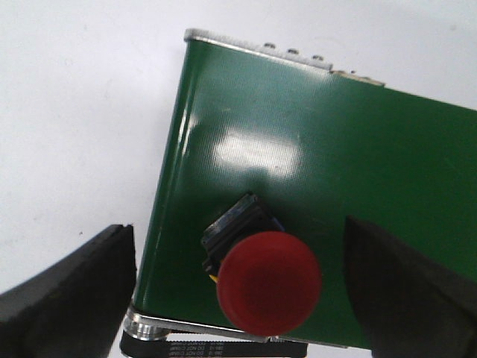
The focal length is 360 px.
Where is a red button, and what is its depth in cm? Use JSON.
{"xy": [269, 286], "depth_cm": 13.2}
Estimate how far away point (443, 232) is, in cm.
21.7
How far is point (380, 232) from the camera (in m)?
0.102
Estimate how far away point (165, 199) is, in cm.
20.0
